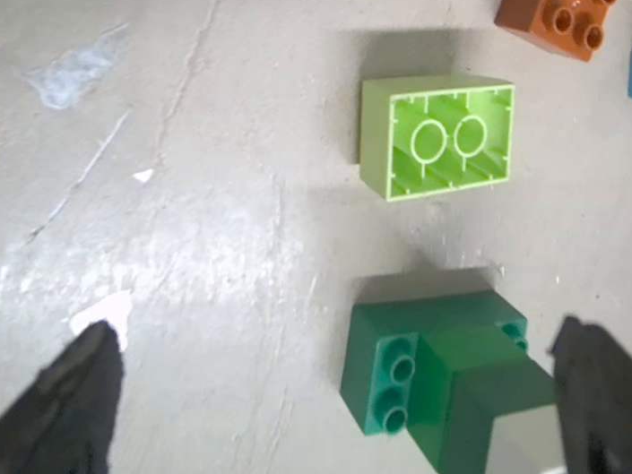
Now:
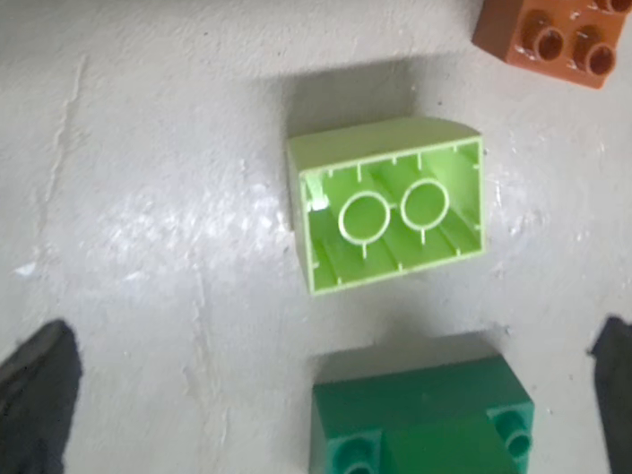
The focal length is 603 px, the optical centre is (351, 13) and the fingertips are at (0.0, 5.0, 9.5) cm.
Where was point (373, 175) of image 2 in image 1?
[438, 106]
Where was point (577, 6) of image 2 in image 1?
out of view
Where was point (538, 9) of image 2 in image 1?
out of view
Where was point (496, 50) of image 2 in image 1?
[518, 25]
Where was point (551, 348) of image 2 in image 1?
[530, 287]
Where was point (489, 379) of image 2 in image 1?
[489, 307]
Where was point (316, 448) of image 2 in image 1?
[356, 358]
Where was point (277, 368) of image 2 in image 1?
[327, 288]
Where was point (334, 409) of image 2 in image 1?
[373, 323]
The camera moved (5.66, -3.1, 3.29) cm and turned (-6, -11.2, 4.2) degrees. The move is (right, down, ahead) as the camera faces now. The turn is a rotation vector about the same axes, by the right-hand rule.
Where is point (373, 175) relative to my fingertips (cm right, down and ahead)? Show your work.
In image 1: (438, 106)
Lens distortion: small
Without the rotation = (438, 106) rotated by (6, 11.2, -4.2) degrees = (567, 34)
Shift in x = 567 − 373 = 194 px
Pixels from centre = 567 − 351 = 216 px
Depth = (focal length × move right − pixels from centre × move ahead) / shift = (603 × 5.66 − 216 × 3.29) / 194 = (3412.98 − 710.64) / 194 = 2702.34 / 194 = 13.9 cm
Right of the camera ≈ 0.5 cm
Down from the camera ≈ 3.5 cm
Offset = (right, down, depth) − fingertips = (0.5, 3.5, 13.9) − (0.0, 5.0, 9.5) = (0.5, -1.5, 4.4) cm
Is that point where the fingertips would close? no
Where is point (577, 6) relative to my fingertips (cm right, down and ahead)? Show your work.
In image 1: out of view, so can't triangulate
Estimated depth ≈ 15.2 cm
Right of the camera = (x − centre x) × depth / focal length = (577 − 351) × 15.2 / 603 = 5.7 cm
Down from the camera = (y − centre y) × depth / focal length = (6 − 13) × 15.2 / 603 = -0.2 cm
Offset = (right, down, depth) − fingertips = (5.7, -0.2, 15.2) − (0.0, 5.0, 9.5) = (5.7, -5.2, 5.7) cm
Is that point where the fingertips would close? no
